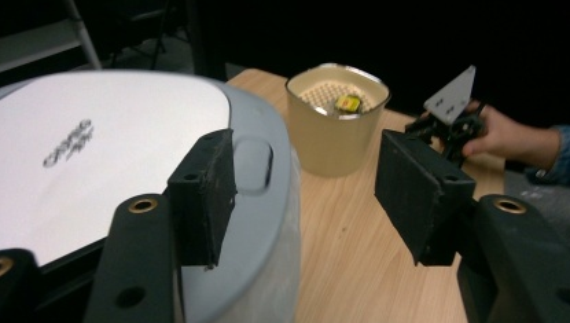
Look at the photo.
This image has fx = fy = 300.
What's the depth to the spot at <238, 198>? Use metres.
about 0.138 m
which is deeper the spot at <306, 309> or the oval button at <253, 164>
the spot at <306, 309>
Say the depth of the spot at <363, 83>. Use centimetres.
about 48.9 cm
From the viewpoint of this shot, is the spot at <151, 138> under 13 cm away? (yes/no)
no
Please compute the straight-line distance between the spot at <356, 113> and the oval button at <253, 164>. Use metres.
about 0.325 m
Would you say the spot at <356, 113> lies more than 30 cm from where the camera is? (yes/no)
yes
